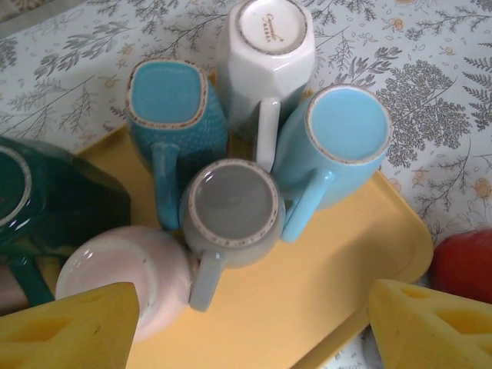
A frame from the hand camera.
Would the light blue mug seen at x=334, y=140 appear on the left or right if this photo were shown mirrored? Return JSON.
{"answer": "left"}

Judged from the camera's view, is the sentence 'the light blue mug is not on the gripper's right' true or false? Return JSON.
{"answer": "false"}

